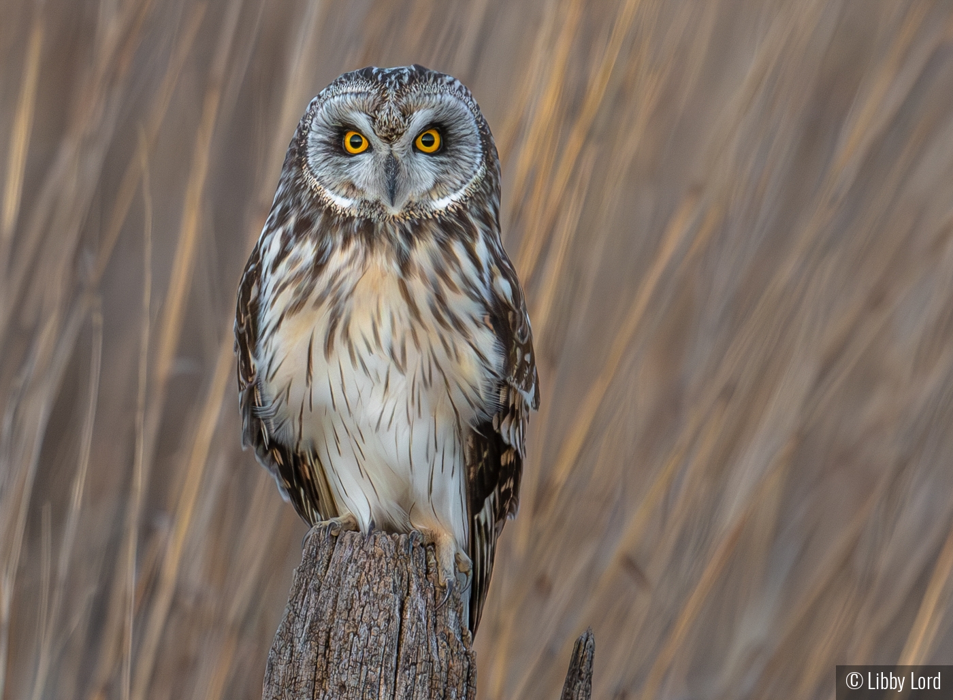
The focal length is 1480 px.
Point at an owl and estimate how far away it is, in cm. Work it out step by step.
Pixel: (391, 325)
Endpoints: (372, 69), (471, 630)
Apparent size = sqrt((471 - 372)^2 + (630 - 69)^2) = 570 px
Physical size: about 34.5 cm
Depth = focal length * physical size / apparent size = 1480 * 34.5 / 570 = 89.6 cm
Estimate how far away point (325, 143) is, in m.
0.889
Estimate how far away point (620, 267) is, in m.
1.016
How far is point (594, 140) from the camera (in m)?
0.899
